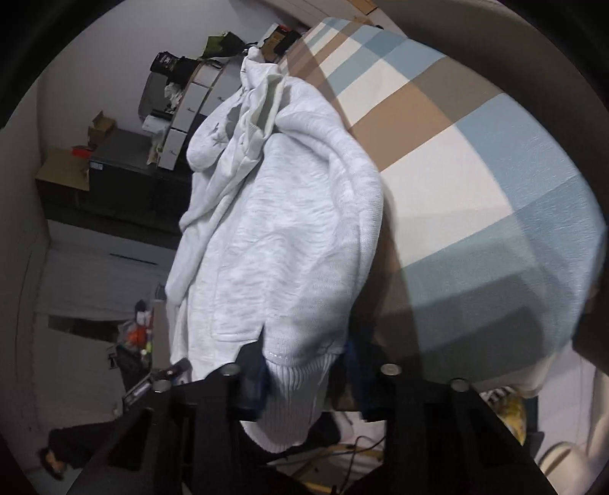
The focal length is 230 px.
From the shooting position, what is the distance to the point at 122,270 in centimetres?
241.9

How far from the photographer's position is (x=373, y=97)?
0.466 ft

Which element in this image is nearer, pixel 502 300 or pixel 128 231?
pixel 502 300

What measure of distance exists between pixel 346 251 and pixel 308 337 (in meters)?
0.04

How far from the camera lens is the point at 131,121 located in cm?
134.6

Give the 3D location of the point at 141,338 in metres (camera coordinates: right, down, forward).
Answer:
(-0.994, 0.464, 1.085)

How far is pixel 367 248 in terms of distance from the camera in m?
0.11

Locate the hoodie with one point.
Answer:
(281, 243)

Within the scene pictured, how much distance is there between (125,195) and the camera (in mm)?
1626

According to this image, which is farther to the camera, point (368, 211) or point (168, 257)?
point (168, 257)

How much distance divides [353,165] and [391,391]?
11.2cm

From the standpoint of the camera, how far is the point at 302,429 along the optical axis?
4.24 inches

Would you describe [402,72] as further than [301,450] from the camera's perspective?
No

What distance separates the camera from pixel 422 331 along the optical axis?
0.304ft

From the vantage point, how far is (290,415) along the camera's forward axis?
10.1 cm

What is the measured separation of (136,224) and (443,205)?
278.1 centimetres

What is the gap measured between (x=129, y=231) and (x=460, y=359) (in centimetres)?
294.8

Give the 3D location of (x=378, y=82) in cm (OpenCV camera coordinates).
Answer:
(5.6, -14.2, 14.1)
